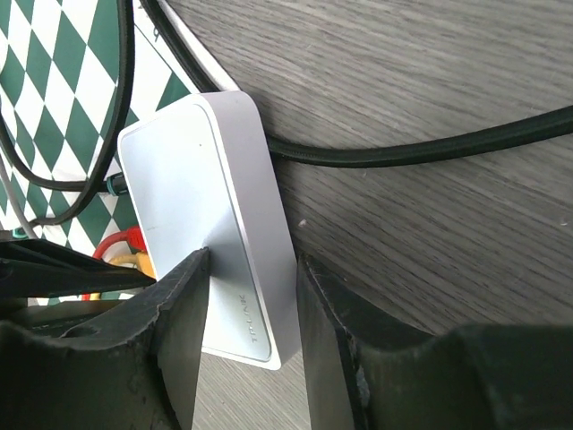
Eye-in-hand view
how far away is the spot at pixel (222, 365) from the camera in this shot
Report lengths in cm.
Approximately 20 cm
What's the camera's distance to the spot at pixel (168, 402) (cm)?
Approximately 8 cm
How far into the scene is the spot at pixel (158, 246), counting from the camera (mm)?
Approximately 168 mm
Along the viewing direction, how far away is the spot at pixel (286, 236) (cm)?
Approximately 15 cm
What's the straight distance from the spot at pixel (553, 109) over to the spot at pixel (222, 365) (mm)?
Approximately 179 mm
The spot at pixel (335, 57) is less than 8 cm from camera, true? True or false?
False
